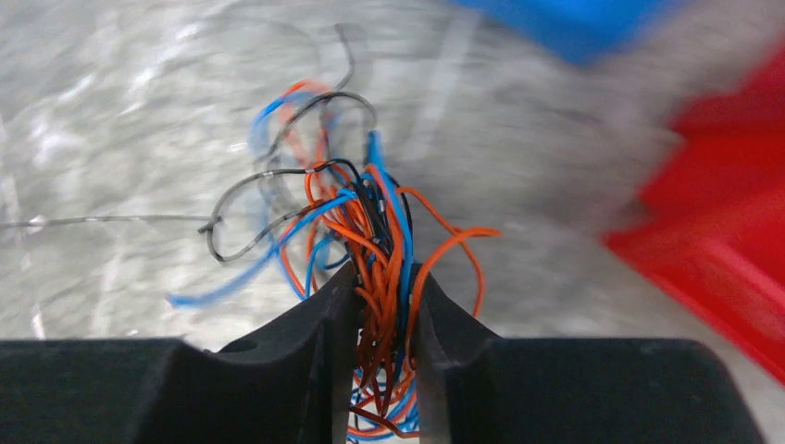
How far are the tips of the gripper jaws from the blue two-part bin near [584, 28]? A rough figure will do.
0.10 m
